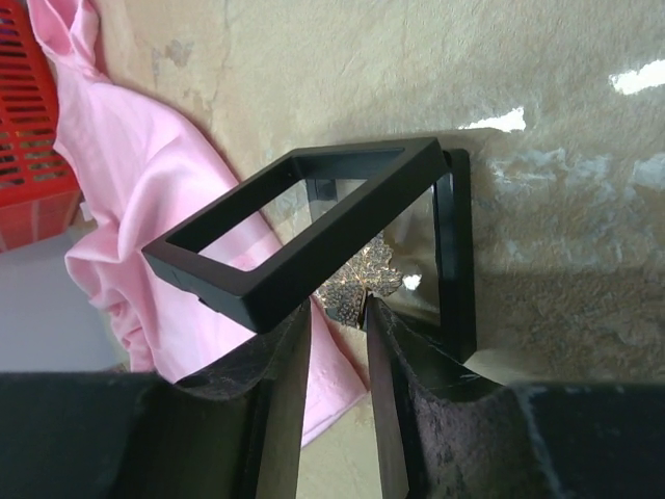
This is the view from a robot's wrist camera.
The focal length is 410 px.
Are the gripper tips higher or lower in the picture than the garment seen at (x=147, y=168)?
The gripper tips are lower in the picture.

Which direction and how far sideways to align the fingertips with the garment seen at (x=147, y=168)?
Just about 5.1 inches left.

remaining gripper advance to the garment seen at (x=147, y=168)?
Looks like 5.4 inches.

